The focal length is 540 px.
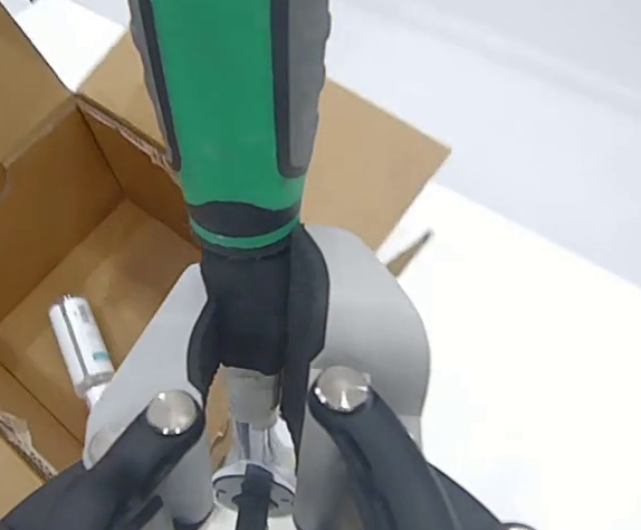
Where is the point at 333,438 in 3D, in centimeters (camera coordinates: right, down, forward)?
(0.1, 2.7, 8.2)

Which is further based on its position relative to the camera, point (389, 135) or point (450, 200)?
point (450, 200)

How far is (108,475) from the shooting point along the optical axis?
7.5cm

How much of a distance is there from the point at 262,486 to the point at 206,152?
83 mm

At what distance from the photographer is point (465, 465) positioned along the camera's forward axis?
0.484m

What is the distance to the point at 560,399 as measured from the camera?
50.6 cm

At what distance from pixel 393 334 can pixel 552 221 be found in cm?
134.6

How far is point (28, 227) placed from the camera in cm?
49.5

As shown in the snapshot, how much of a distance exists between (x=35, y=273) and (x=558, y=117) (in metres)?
1.363

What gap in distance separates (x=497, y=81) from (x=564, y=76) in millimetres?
189

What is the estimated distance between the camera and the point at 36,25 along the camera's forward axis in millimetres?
719

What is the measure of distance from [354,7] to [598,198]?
0.898 metres

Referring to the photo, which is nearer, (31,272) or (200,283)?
(200,283)

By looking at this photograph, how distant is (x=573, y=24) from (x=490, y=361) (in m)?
1.475

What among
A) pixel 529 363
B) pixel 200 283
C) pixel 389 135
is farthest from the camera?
pixel 529 363

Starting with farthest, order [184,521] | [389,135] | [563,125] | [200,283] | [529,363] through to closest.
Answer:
1. [563,125]
2. [529,363]
3. [389,135]
4. [200,283]
5. [184,521]

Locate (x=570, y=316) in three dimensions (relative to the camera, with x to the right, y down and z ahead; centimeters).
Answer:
(23.6, 5.5, 53.7)

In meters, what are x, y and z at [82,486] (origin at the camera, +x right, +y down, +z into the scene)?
(-0.033, 0.031, 0.073)

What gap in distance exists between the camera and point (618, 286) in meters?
0.548

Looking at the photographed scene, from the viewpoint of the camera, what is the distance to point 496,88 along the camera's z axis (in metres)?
1.507

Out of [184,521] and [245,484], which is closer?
[184,521]

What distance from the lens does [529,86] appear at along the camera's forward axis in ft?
4.962

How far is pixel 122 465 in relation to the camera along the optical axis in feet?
0.252
